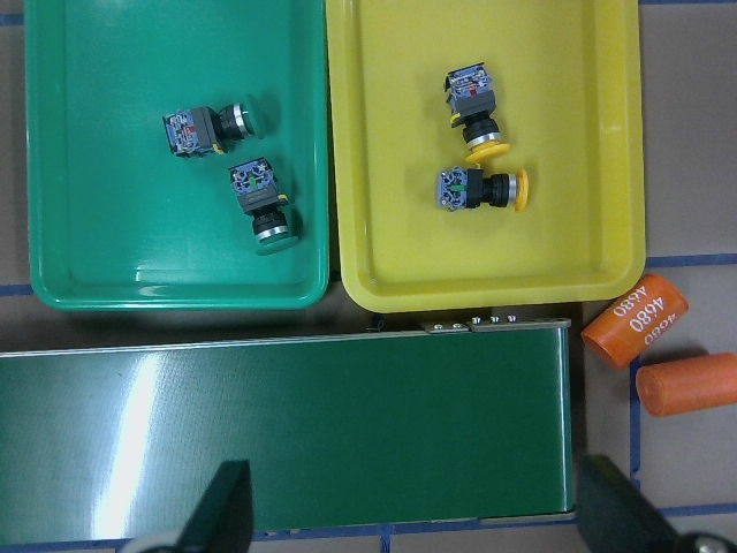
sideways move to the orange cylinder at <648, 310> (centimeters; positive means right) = 23.2
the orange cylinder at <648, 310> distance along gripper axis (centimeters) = 31.3
